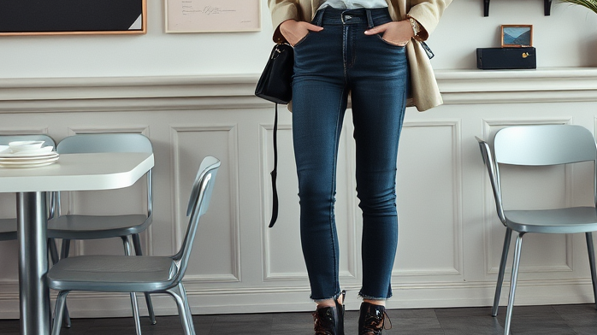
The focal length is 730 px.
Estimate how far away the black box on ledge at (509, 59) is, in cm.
299.2
